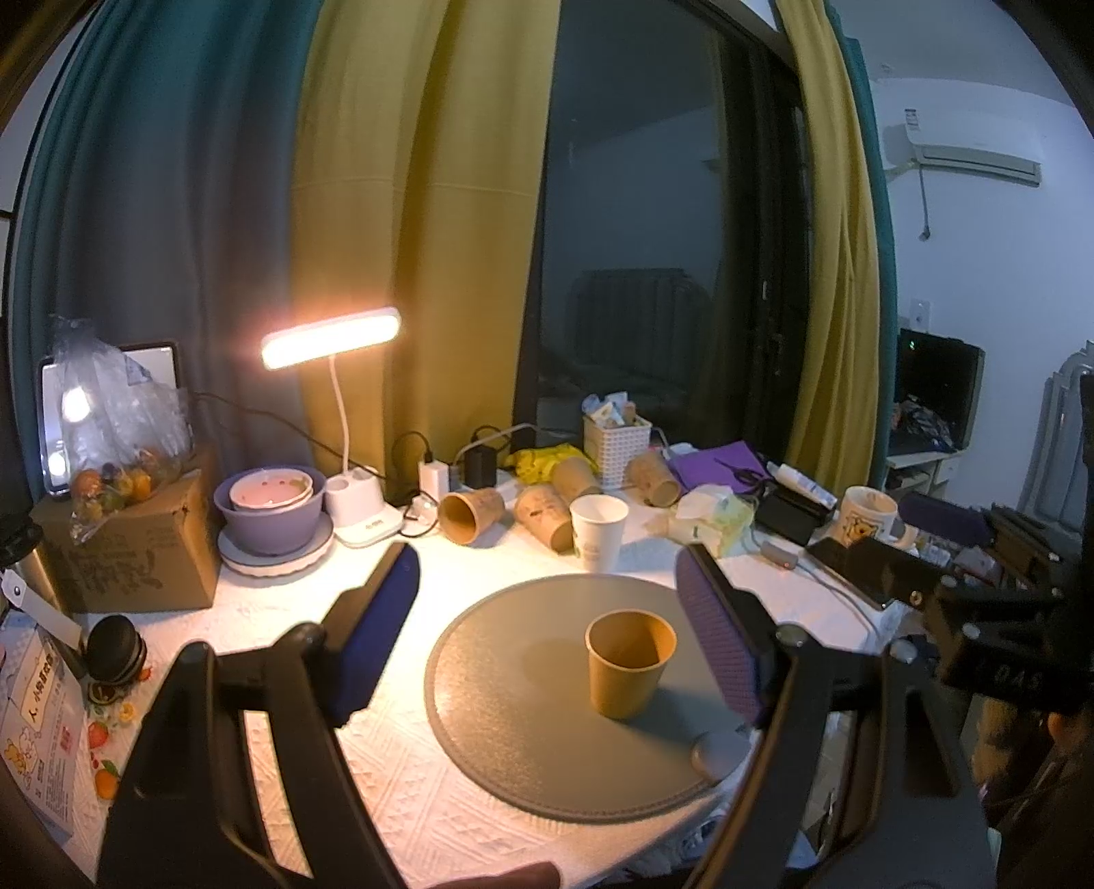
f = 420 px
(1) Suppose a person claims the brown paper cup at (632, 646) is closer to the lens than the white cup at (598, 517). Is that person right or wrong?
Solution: right
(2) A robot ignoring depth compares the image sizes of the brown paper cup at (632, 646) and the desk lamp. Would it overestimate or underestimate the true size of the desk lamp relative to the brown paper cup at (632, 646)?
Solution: underestimate
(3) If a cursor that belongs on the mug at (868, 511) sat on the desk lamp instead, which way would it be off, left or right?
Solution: left
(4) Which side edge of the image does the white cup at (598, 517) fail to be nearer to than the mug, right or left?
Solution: right
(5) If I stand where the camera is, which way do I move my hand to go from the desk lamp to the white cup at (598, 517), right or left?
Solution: right
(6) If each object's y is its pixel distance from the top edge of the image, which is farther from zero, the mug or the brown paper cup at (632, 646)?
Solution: the brown paper cup
